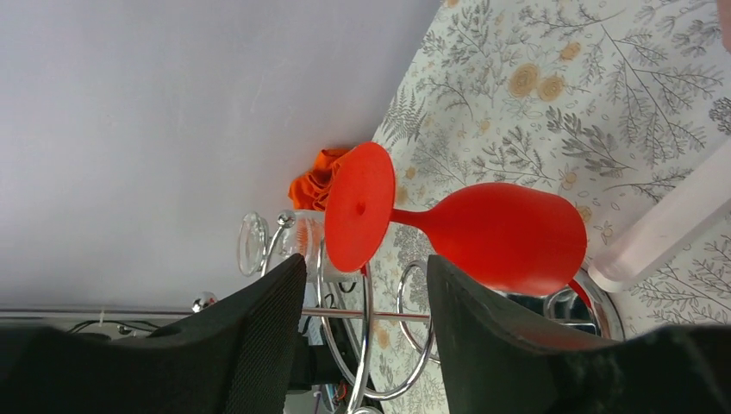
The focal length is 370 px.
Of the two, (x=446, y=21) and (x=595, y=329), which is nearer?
(x=595, y=329)

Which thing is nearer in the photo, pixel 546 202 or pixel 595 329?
pixel 546 202

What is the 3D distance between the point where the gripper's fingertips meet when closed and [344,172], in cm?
9.5

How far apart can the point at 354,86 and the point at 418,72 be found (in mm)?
124

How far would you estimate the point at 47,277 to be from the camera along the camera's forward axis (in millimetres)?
698

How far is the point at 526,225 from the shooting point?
24.4 cm

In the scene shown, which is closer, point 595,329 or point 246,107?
point 595,329

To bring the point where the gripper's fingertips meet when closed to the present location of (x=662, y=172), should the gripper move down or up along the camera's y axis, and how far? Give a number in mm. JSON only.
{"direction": "up", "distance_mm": 50}

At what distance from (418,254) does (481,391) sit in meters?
0.45

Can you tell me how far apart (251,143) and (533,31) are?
1.565 feet

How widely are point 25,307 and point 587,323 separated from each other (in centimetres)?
95.2

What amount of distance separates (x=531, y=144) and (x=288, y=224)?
28.0 centimetres

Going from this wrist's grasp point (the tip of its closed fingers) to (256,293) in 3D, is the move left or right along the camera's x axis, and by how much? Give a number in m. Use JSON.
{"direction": "left", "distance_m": 0.029}

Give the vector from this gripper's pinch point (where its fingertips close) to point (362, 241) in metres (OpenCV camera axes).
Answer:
(-0.003, -0.002, 0.052)

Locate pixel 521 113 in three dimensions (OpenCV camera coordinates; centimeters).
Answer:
(17.2, -11.0, 41.9)

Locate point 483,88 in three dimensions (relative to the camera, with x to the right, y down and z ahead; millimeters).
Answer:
(146, -157, 475)

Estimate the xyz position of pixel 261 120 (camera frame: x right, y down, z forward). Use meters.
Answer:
(-0.188, -0.159, 0.650)

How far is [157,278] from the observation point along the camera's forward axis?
77.9 centimetres

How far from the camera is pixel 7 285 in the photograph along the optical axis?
680mm

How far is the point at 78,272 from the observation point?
71.2 centimetres

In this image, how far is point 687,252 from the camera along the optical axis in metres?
0.27

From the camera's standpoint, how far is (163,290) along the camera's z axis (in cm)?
80.4

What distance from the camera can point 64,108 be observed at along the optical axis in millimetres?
541

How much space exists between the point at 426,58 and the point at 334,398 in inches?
22.87

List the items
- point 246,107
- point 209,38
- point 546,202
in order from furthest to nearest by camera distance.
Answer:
point 246,107 > point 209,38 > point 546,202

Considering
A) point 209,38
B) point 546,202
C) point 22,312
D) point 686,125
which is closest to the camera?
point 546,202

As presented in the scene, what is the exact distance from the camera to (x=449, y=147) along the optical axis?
20.12 inches
